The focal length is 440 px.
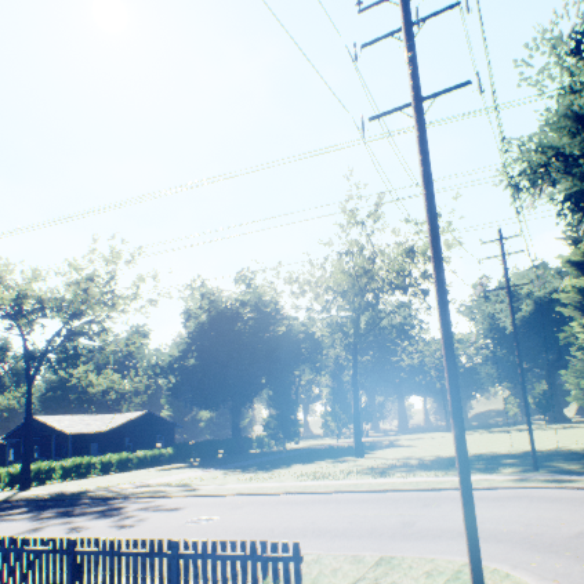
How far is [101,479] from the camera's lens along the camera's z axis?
3895 centimetres

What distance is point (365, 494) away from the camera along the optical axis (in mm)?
17383

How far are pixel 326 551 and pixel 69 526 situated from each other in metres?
12.2

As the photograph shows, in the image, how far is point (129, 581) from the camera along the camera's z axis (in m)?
7.79

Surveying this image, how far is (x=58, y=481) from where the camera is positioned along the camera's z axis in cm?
4103

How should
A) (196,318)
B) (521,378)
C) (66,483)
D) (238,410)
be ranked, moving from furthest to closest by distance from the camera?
(238,410) > (196,318) > (66,483) > (521,378)

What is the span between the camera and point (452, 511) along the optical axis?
1258cm

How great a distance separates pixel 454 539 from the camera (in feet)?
31.7

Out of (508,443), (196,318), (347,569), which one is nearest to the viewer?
(347,569)

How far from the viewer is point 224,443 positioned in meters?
61.4

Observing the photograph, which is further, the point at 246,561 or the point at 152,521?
the point at 152,521

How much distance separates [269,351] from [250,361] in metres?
3.12

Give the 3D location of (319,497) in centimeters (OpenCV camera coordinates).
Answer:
(120, 882, 1790)

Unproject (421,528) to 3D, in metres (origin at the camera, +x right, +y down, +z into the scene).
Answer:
(3.57, 6.51, 11.10)

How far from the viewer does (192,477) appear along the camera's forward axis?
33182 millimetres

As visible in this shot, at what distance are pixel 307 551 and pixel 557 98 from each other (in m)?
38.2

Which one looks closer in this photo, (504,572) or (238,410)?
(504,572)

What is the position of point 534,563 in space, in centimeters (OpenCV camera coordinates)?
(468, 525, 744)

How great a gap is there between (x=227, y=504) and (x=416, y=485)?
823cm

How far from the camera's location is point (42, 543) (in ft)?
29.6

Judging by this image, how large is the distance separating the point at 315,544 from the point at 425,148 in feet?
31.9

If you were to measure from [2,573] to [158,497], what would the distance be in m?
14.8
